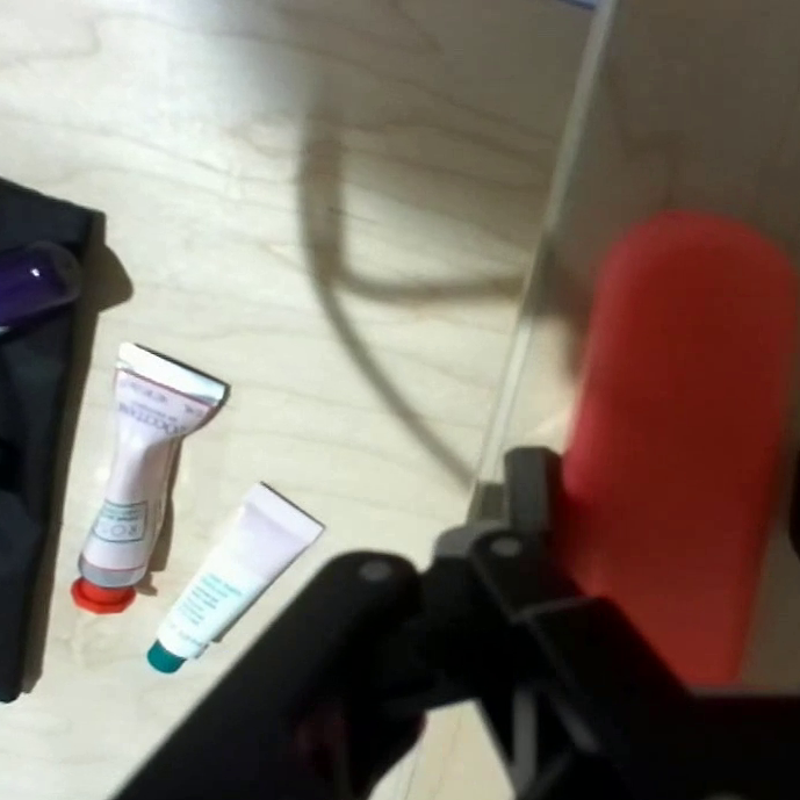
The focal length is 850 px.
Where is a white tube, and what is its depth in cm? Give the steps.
Pixel: (273, 532)
Endpoints: (147, 653), (292, 505)
Apparent span = sqrt((292 - 147)**2 + (653 - 505)**2) = 207 px
Real span ~ 6.7 cm
Distance = focal length * real span / apparent span = 850 * 6.7 / 207 = 27.5 cm
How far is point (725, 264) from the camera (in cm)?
14.3
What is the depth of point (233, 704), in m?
0.091
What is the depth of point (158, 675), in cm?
28.4
